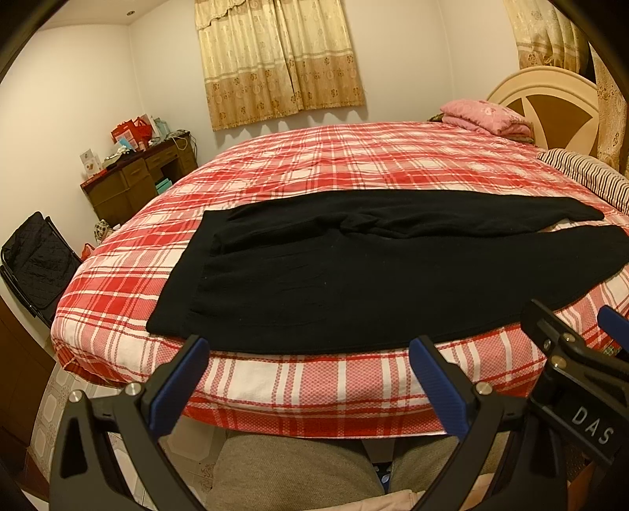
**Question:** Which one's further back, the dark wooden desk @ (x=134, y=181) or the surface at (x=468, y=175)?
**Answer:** The dark wooden desk @ (x=134, y=181) is farther.

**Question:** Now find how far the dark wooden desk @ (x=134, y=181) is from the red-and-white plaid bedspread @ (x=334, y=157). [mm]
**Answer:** About 1622 mm apart.

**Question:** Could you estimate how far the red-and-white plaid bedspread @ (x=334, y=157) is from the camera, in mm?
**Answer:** The depth is 616 mm.

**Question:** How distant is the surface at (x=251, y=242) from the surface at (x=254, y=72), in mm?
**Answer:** ~2229 mm

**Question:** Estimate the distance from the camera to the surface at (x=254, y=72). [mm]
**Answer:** It's 1624 mm away.

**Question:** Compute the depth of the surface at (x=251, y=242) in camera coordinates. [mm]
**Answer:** The camera is 314 mm from the surface at (x=251, y=242).

